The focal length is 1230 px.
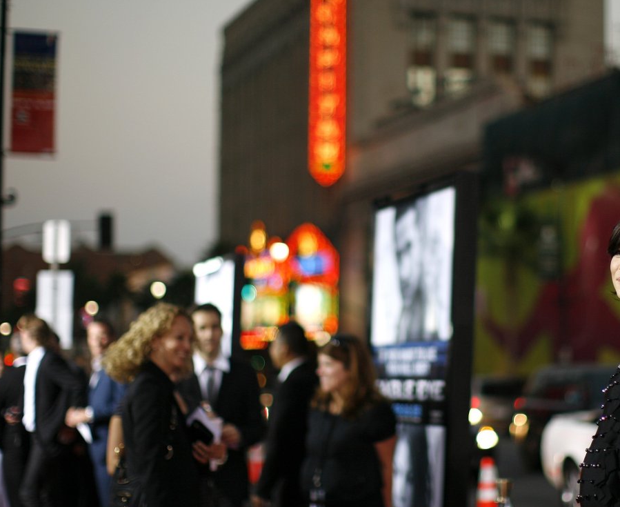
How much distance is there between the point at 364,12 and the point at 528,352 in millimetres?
33468

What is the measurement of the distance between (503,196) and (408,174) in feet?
43.0

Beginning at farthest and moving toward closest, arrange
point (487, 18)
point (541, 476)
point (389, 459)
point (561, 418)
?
point (487, 18) → point (541, 476) → point (561, 418) → point (389, 459)

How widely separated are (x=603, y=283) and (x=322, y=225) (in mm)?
38190

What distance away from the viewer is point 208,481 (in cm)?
800

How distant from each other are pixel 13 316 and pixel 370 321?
6299cm

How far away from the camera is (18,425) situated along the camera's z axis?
1083cm

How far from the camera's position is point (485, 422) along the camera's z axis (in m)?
19.3

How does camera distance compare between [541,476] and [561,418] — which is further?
[541,476]

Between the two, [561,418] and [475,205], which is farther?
[561,418]

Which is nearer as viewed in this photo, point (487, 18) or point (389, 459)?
point (389, 459)

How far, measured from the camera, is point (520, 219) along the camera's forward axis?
4519 centimetres

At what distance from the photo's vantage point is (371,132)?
2687 inches

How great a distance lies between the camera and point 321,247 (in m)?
73.1

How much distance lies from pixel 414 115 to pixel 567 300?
18.9 metres

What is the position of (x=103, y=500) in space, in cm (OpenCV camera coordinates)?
(-174, 208, 1038)

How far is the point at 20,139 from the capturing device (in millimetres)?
17646

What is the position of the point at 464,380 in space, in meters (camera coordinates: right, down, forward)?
(0.93, 0.77, 7.43)

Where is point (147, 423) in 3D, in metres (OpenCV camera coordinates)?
(-0.72, 0.75, 5.44)

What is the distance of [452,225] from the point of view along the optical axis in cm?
767

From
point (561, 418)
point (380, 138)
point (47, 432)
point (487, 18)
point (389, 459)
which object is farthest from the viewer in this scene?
point (487, 18)

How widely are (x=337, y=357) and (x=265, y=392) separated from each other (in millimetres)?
35968

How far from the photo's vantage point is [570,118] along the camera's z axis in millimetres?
42384
